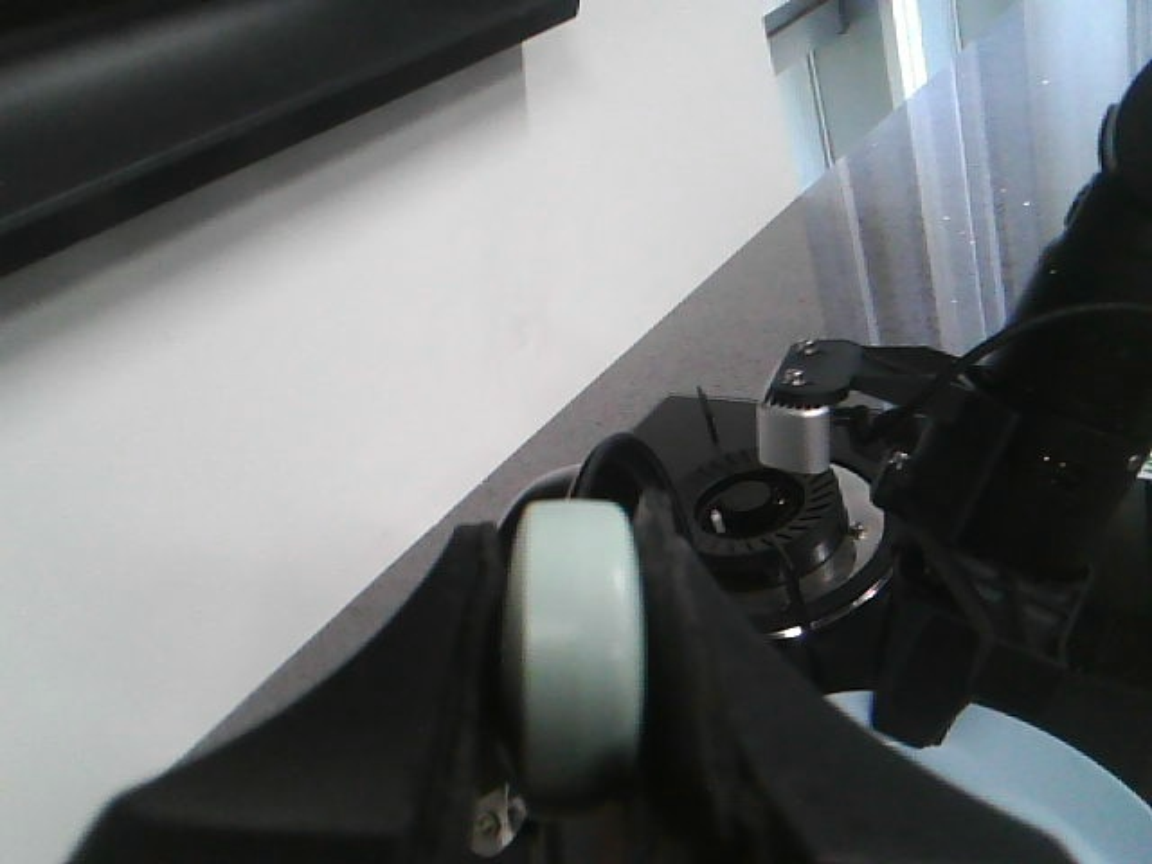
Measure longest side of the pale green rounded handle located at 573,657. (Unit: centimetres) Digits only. 3.4
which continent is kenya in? kenya is in africa.
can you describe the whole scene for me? it's a tilted view of a kitchen-like counter against a white wall, with a black gas burner on it. a black robot arm with a small silver part reaches in from the right, above a light blue round item. a blurry pale green object is up close in front, between dark gripper fingers.
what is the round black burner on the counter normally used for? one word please cooking
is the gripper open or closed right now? closed on a pale green object
